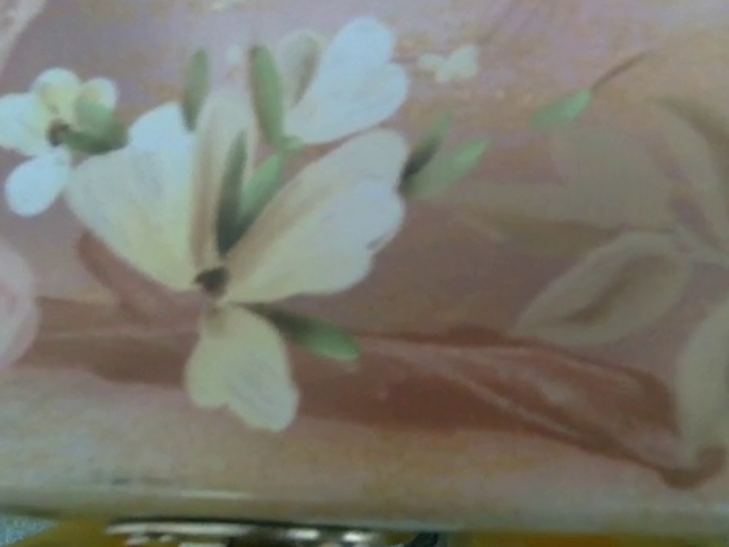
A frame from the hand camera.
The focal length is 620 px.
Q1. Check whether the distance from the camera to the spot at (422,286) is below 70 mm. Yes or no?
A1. Yes

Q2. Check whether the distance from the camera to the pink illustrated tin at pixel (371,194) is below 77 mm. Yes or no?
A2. Yes

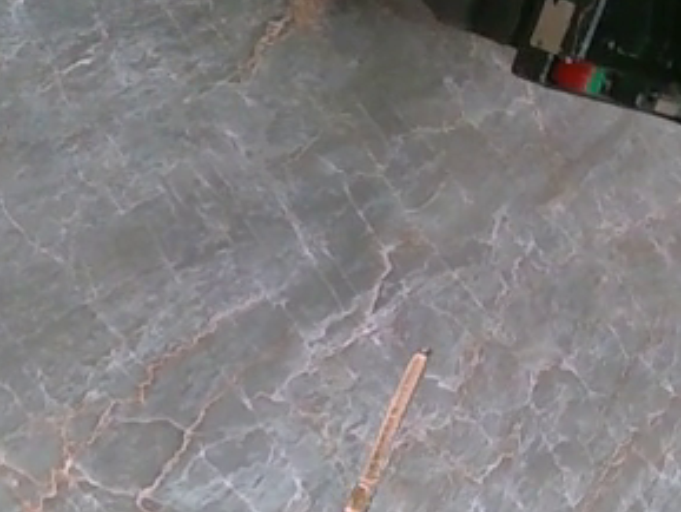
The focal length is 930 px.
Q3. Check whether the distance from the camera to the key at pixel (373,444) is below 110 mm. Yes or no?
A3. No

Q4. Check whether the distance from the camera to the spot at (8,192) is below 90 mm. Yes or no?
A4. No

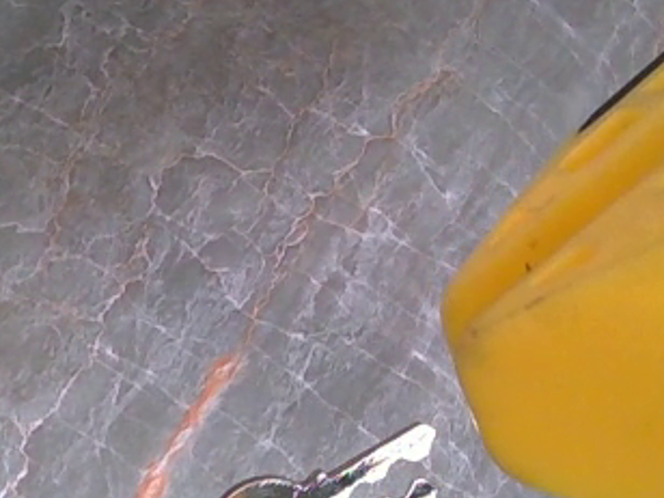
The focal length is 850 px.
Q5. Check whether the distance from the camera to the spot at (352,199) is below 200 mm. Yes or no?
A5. No

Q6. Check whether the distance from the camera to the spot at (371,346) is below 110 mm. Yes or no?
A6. No

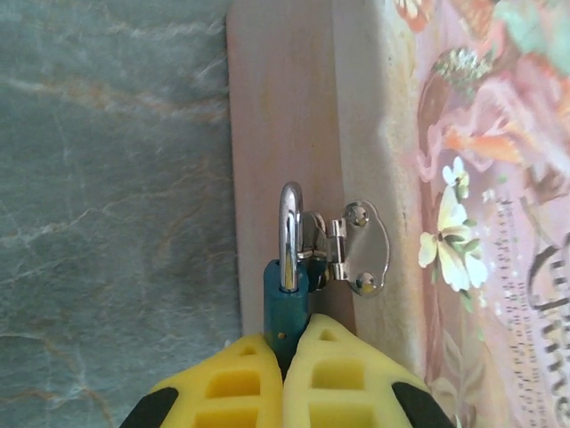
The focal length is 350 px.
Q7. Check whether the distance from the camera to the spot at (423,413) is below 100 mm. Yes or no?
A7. Yes

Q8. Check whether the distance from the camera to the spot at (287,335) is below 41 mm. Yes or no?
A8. No

